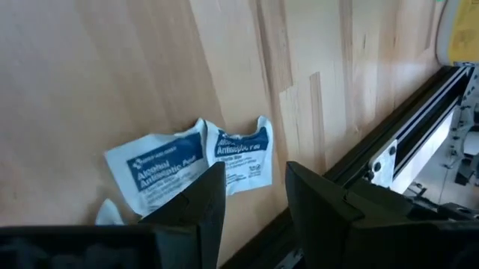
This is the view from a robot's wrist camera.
Question: Operator question: is the blue-printed antiseptic packet near (159, 163) to the gripper's left in this view?
Answer: Yes.

Question: How far forward until the jaws are level with the blue-printed antiseptic packet near (159, 163)?
Answer: 0.3 in.

Question: On which side, left or right, of the fingers is the black frame rail near (413, 122)?
Answer: Right.

Question: The black frame rail near (413, 122) — how far ahead of the fingertips along the approach axis?
Answer: 6.4 in.

